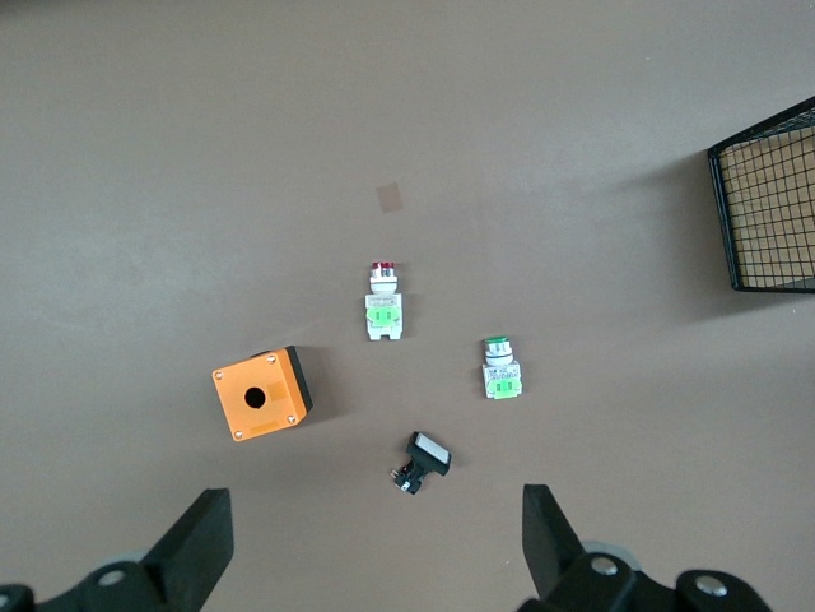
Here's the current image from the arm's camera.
Give the along-axis distance from the fingertip plane to the orange box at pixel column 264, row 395. [m] Return JSON. Answer: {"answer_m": 0.342}
Tell me the sideways distance I'd have to cover to line up with the orange box. [m] Return JSON. Positive means right. Answer: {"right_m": -0.143}
